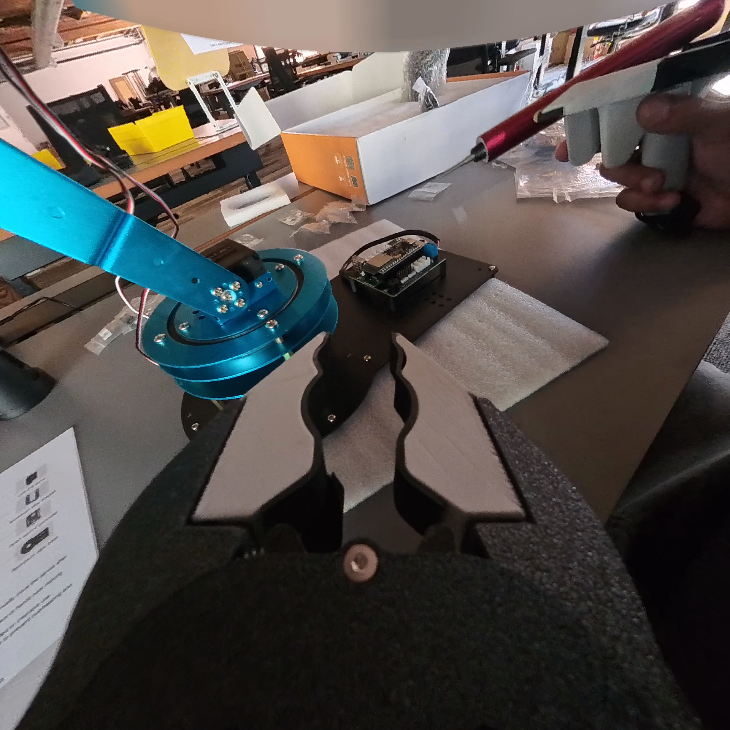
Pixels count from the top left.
The depth of the spot at pixel (x=359, y=360) is 9 inches.
The spot at pixel (x=19, y=328) has a depth from the camera of 17 inches.
Between the spot at pixel (x=355, y=483) and the spot at pixel (x=548, y=517), the object deeper in the scene is the spot at pixel (x=355, y=483).
From the viewpoint of this photo, the spot at pixel (x=422, y=380) is 4 inches away.
Checking the spot at pixel (x=553, y=219) against the spot at pixel (x=436, y=247), the one with less depth is the spot at pixel (x=436, y=247).
